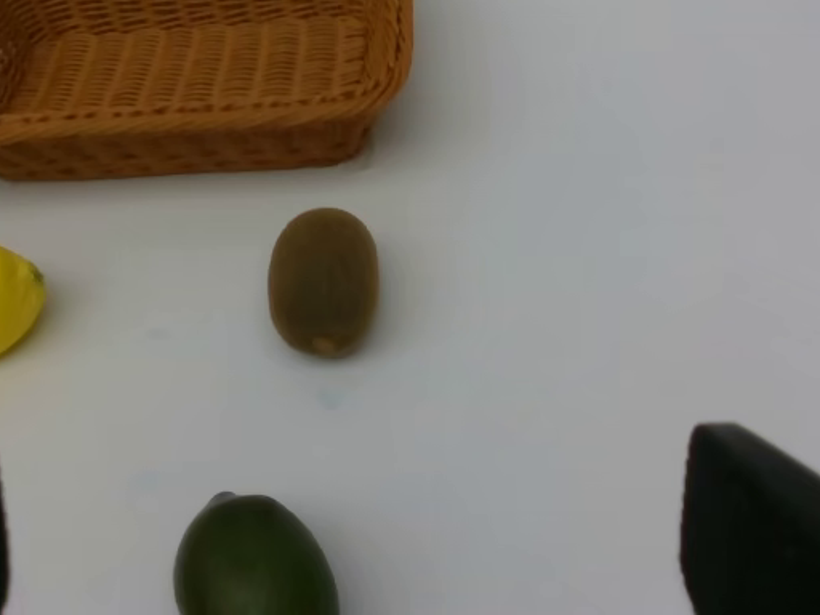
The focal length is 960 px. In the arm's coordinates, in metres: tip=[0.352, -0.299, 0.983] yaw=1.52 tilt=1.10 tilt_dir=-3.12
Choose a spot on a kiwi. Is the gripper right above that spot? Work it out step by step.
Kiwi: pixel (322, 281)
Spot straight below the gripper: below the picture
Error right in the picture ≈ -0.032 m
Error up in the picture ≈ 0.218 m
Picture right, in the arm's axes = (cos(yaw), sin(yaw)) = (cos(1.52), sin(1.52)) = (0.051, 0.999)
Picture up, in the arm's axes = (-sin(yaw), cos(yaw)) = (-0.999, 0.051)
Move = error right × picture right + error up × picture up = -0.032 × (0.051, 0.999) + 0.218 × (-0.999, 0.051) = (-0.219, -0.021) m
New position = tip + move = (0.352, -0.299) + (-0.219, -0.021) = (0.133, -0.320) m
Length of the move = √((-0.219)² + (-0.021)²) = 0.220 m
Lined up (within 0.02 m)? 0.220 ≥ 0.02, so no
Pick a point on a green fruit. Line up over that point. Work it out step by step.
Green fruit: pixel (257, 558)
Spot straight below the gripper: below the picture
Error right in the picture ≈ -0.054 m
Error up in the picture ≈ 0.082 m
Picture right, in the arm's axes = (cos(yaw), sin(yaw)) = (cos(1.52), sin(1.52)) = (0.051, 0.999)
Picture up, in the arm's axes = (-sin(yaw), cos(yaw)) = (-0.999, 0.051)
Move = error right × picture right + error up × picture up = -0.054 × (0.051, 0.999) + 0.082 × (-0.999, 0.051) = (-0.085, -0.050) m
New position = tip + move = (0.352, -0.299) + (-0.085, -0.050) = (0.267, -0.349) m
Length of the move = √((-0.085)² + (-0.050)²) = 0.099 m
Lined up before moving (within 0.02 m)? 0.099 ≥ 0.02, so no
